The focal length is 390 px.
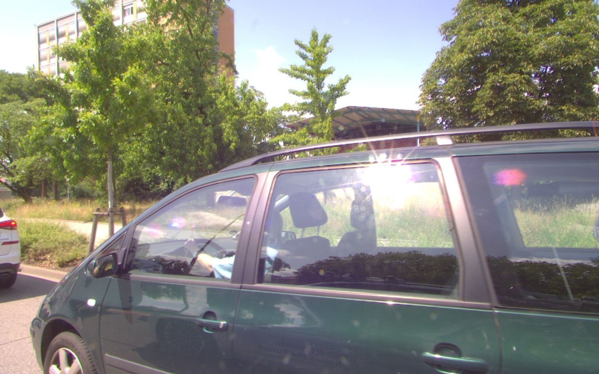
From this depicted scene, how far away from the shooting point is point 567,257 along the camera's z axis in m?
2.55

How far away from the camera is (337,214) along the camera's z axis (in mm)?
1705

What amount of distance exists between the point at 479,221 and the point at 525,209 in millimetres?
157

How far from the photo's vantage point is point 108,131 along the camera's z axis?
25.6 ft

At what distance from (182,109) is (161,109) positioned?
1.89ft

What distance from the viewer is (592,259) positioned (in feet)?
7.64

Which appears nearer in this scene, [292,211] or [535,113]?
[292,211]

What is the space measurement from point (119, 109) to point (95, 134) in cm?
70

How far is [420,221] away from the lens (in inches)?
61.2

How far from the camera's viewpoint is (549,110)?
42.2 ft

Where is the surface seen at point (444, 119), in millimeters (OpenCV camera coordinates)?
(5718, -2552, 15464)

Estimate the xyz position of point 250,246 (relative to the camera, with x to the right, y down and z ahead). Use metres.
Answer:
(-0.45, 0.53, 3.52)

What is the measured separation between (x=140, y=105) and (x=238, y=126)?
39.8ft

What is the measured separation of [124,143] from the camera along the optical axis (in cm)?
900

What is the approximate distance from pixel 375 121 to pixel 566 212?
170 ft

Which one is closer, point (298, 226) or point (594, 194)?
point (594, 194)

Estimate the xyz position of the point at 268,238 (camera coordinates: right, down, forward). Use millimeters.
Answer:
(-293, 465, 3587)

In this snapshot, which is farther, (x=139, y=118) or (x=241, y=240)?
(x=139, y=118)

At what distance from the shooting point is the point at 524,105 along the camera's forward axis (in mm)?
12423

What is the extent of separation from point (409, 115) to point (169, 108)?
36.0 metres

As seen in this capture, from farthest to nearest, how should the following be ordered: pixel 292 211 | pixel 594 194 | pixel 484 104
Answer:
1. pixel 484 104
2. pixel 292 211
3. pixel 594 194

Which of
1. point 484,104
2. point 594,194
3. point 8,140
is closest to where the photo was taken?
point 594,194

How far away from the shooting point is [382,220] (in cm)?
156
